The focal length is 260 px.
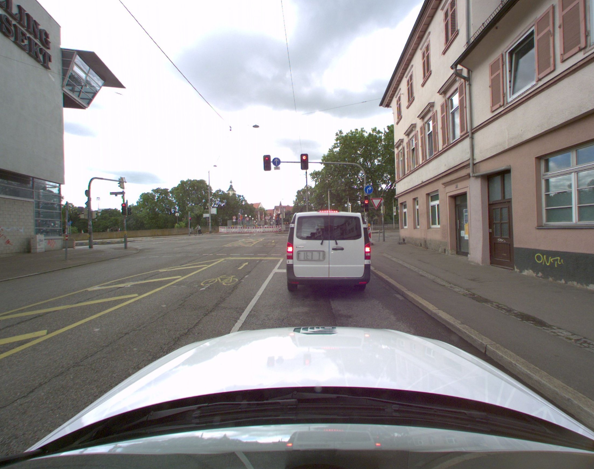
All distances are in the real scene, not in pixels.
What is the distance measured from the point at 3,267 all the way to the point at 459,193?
1944 centimetres

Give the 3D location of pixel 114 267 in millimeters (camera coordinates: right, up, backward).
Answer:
(-7057, -1269, -10682)

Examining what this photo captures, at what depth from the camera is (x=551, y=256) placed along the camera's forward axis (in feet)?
20.0

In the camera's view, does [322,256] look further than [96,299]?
No

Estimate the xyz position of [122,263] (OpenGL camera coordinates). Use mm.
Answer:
(-7628, -1249, -12042)

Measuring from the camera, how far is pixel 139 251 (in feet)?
59.6

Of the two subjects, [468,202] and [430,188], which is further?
[430,188]

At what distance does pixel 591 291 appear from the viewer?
16.5 feet

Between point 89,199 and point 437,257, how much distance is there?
998 inches

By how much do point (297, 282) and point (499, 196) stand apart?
7475mm

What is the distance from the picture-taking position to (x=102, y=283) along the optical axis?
7.82 meters

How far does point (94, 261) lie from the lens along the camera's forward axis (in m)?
13.6

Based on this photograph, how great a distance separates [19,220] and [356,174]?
39.5m

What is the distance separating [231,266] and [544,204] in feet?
32.3

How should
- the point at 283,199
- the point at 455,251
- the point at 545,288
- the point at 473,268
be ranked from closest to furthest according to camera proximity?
the point at 545,288 < the point at 473,268 < the point at 455,251 < the point at 283,199

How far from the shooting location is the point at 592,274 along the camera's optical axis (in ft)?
17.0

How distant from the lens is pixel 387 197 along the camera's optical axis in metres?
48.7

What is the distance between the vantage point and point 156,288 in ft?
22.7

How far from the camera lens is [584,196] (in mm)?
5437

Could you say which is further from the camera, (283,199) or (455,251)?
(283,199)

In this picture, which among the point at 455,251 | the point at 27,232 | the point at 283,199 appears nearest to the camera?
the point at 455,251

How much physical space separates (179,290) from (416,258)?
8.85 metres

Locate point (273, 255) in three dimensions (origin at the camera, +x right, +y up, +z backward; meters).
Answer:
(-1.11, -1.01, -13.19)
